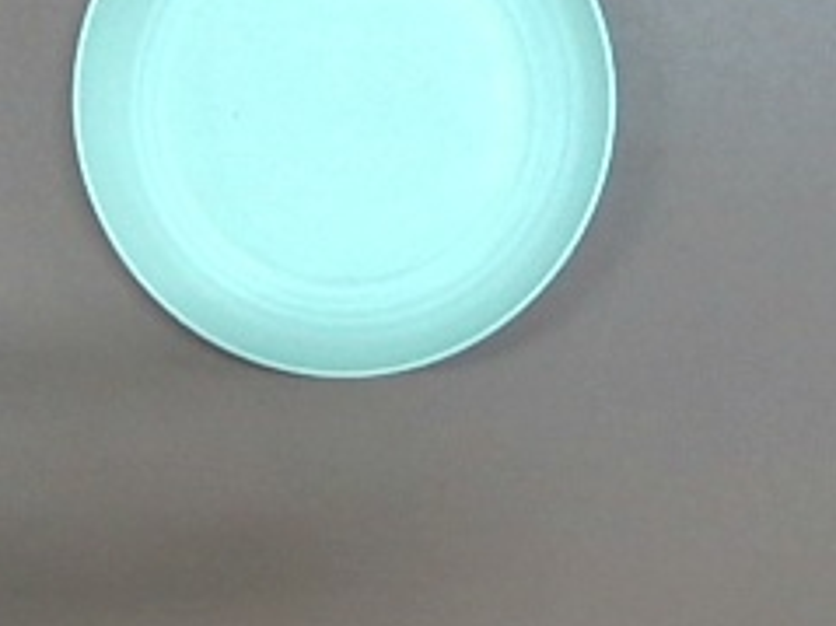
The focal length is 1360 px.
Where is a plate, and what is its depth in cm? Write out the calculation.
Location: (344, 57)
Edge pixels: (75, 101), (613, 101)
Span in pixels = 613 − 75 = 538 px
True span ≈ 22.2 cm
Distance = focal length × true span / span in pixels = 1360 × 22.2 / 538 = 56.1 cm
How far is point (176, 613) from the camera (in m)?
0.623
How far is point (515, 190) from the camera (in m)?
0.574
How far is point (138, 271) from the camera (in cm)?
56.9
